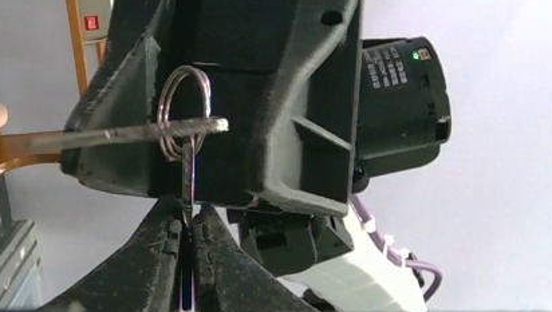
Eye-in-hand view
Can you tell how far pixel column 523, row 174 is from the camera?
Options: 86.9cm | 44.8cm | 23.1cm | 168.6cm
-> 86.9cm
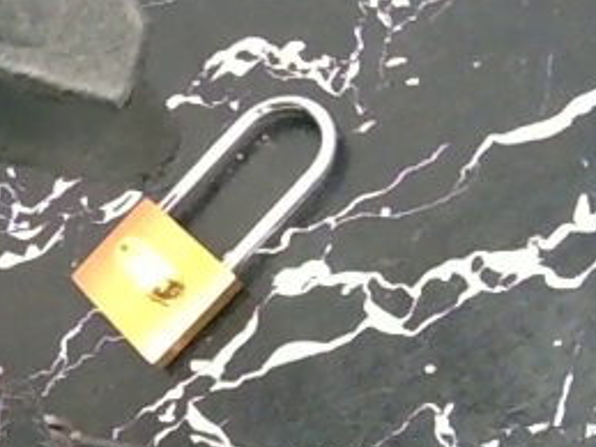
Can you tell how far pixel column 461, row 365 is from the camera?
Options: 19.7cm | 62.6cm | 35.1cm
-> 35.1cm
